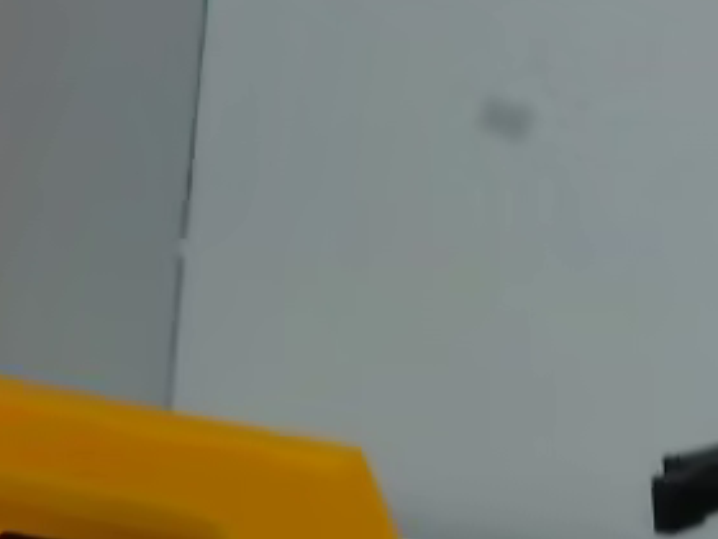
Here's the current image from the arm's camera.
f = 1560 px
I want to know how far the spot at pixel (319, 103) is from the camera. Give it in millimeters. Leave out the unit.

984

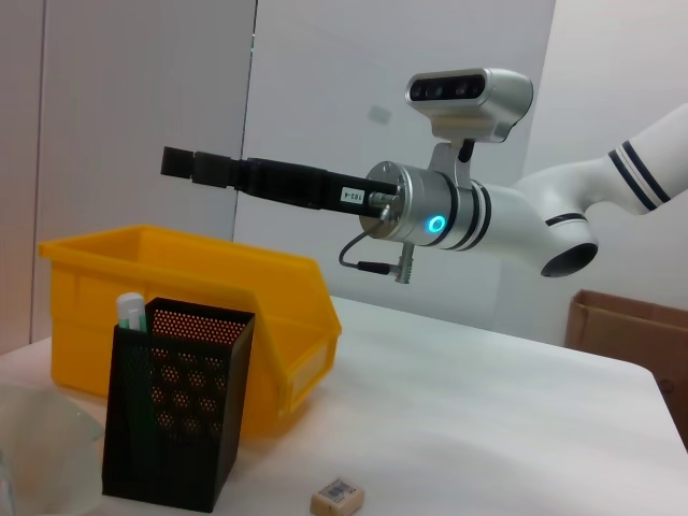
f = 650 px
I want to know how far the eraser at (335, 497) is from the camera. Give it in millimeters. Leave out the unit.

421

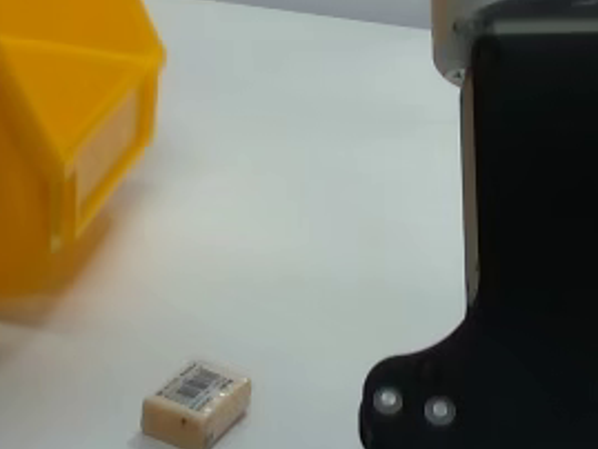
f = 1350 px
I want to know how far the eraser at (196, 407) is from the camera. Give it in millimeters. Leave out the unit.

403

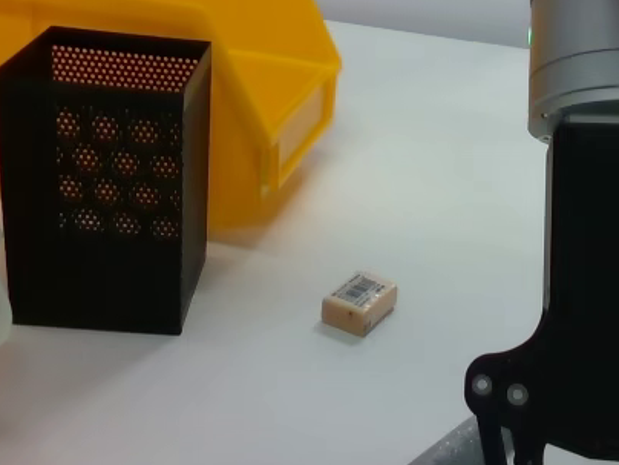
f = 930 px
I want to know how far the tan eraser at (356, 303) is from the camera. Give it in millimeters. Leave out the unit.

411

